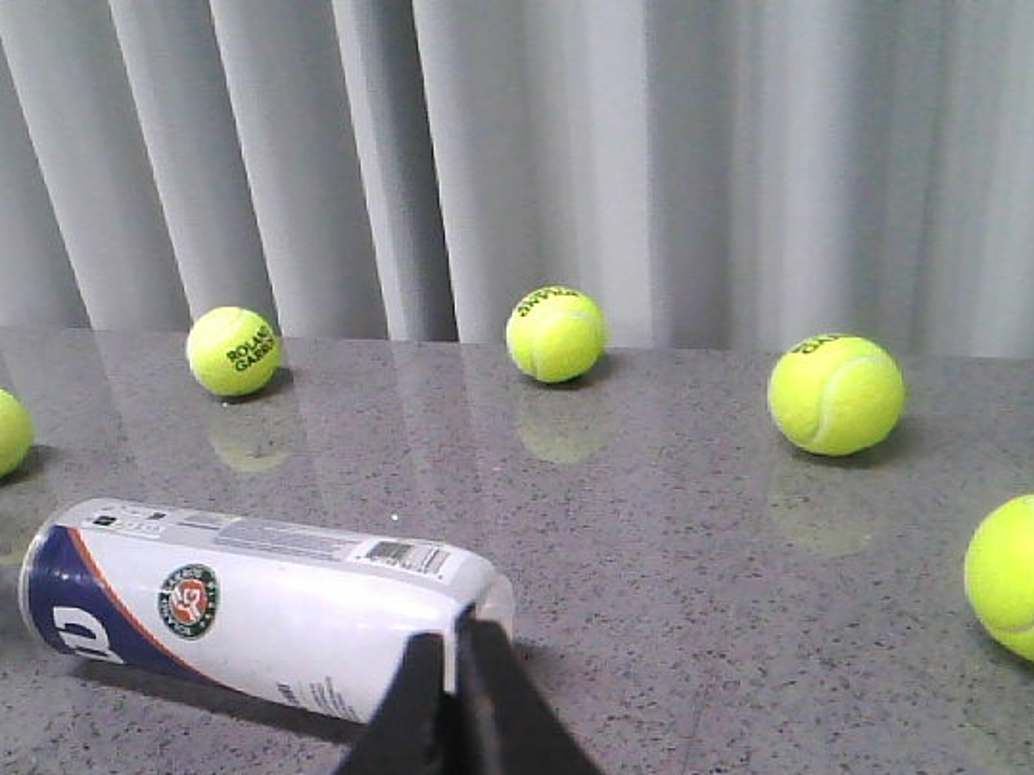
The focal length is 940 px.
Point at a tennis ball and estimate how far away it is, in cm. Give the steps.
Position in the image: (835, 388)
Edges: (836, 334), (836, 455)
Size in the image = 455 - 334 = 121 px
True size ≈ 6.4 cm
Depth = focal length · true size / size in the image = 940 · 6.4 / 121 = 49.7 cm
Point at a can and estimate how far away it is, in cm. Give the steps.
Position in the image: (298, 614)
Edges: (253, 695), (276, 522)
Size in the image = √((276 - 253)² + (695 - 522)²) = 175 px
True size ≈ 7.0 cm
Depth = focal length · true size / size in the image = 940 · 7.0 / 175 = 37.6 cm
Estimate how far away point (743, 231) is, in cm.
68.7
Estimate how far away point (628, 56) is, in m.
0.63
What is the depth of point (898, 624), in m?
0.40
